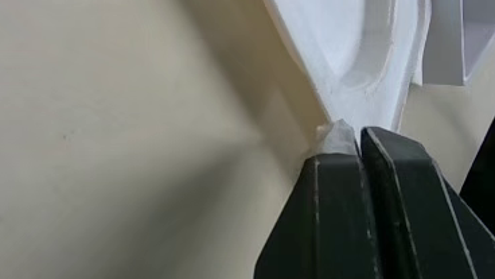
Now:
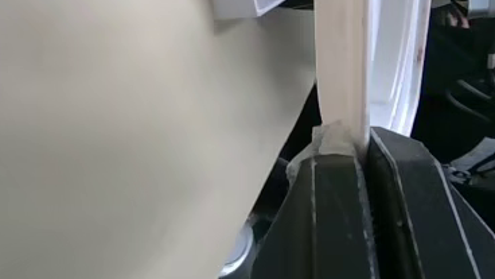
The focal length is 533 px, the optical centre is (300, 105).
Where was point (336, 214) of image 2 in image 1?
on the gripper
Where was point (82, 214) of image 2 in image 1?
hidden
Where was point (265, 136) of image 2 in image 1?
hidden
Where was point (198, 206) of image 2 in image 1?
hidden
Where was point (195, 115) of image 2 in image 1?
hidden
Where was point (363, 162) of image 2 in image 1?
on the gripper
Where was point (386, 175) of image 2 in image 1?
on the gripper
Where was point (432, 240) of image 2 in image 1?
on the gripper
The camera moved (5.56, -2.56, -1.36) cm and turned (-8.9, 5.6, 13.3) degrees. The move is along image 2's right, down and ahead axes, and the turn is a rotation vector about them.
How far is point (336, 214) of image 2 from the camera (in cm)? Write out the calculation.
Match in image 1: it moves with the camera, so can't triangulate
Depth ≈ 6.7 cm
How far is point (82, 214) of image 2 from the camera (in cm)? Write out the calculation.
Match in image 1: hidden, so can't triangulate
Depth ≈ 14.5 cm
